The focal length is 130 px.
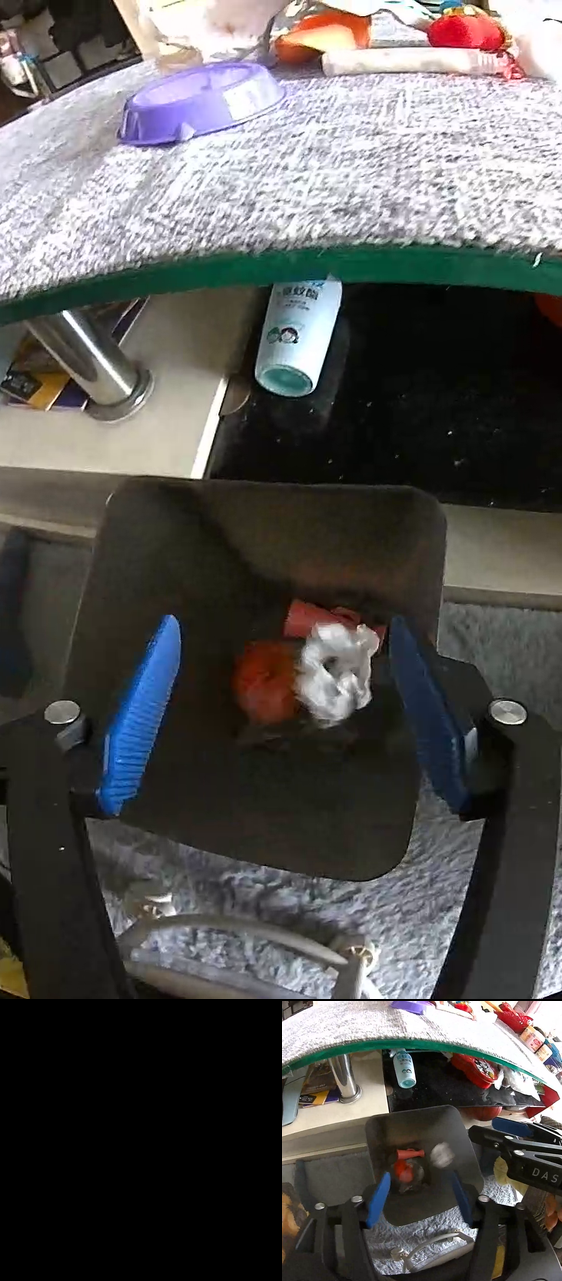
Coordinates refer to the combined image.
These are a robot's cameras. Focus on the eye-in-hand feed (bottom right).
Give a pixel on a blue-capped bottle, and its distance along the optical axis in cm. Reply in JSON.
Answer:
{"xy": [403, 1067], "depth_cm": 24.9}

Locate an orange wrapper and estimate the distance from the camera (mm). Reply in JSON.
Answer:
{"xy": [403, 1170], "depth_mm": 209}

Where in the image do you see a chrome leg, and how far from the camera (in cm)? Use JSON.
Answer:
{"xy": [345, 1080], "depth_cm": 18.3}

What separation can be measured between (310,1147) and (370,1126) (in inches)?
9.14

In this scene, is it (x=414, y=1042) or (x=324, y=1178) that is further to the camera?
(x=324, y=1178)

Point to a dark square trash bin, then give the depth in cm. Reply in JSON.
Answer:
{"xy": [377, 1138], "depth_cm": 21.4}

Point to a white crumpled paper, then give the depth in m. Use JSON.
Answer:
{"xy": [441, 1155], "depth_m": 0.233}

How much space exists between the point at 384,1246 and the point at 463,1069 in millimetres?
615

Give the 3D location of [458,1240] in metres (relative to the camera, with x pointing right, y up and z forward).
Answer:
(0.132, -0.365, 0.371)

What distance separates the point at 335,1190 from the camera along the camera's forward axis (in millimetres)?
344

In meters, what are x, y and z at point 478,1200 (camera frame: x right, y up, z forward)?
(0.035, -0.037, 0.072)

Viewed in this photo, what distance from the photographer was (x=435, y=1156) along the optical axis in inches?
9.04

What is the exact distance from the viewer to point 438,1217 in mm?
402

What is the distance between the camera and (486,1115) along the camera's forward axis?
0.431 meters

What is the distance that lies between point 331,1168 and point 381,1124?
29.1cm

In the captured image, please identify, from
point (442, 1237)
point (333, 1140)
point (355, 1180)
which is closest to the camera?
point (333, 1140)

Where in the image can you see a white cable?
[432, 1242]

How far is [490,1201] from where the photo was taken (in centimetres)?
6.9

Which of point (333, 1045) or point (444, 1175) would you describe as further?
point (444, 1175)

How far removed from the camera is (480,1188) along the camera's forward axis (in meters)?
0.229

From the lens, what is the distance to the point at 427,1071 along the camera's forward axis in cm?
31.3

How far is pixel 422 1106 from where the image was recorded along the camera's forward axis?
273mm

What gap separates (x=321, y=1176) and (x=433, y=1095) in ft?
1.415
